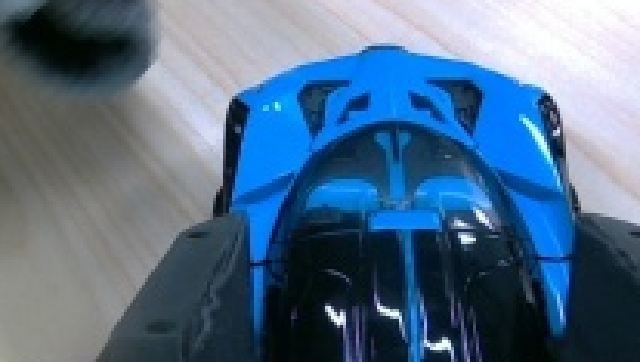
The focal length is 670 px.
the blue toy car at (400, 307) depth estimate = 0.08 m.
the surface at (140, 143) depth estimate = 0.17 m.
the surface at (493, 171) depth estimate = 0.12 m.
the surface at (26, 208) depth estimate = 0.16 m.
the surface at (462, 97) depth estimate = 0.13 m.
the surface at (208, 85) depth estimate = 0.18 m.
